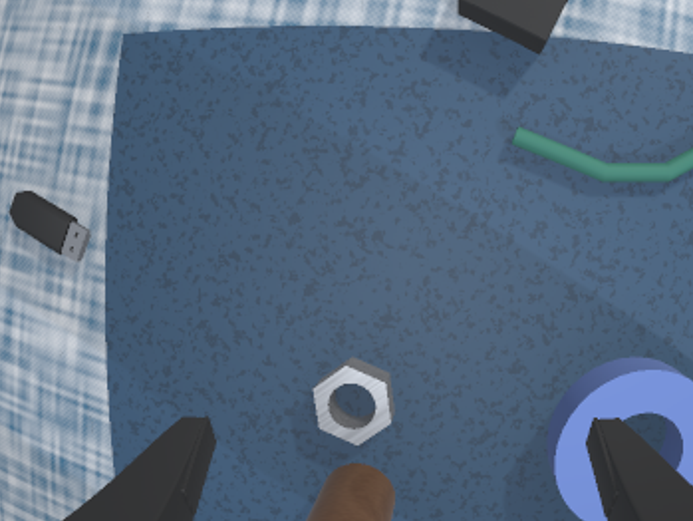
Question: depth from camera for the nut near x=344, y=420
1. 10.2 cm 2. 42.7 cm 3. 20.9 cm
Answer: 3. 20.9 cm

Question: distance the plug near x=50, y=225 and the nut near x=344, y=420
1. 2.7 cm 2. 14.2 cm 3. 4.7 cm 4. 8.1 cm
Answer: 2. 14.2 cm

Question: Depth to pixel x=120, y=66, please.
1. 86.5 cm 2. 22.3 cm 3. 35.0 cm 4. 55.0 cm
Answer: 2. 22.3 cm

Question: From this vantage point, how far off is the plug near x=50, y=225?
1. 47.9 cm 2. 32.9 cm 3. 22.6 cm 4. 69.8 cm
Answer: 3. 22.6 cm

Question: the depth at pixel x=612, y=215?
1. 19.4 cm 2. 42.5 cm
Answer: 1. 19.4 cm

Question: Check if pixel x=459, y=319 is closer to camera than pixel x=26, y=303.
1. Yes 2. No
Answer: 1. Yes

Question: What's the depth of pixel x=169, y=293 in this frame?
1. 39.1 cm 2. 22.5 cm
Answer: 2. 22.5 cm

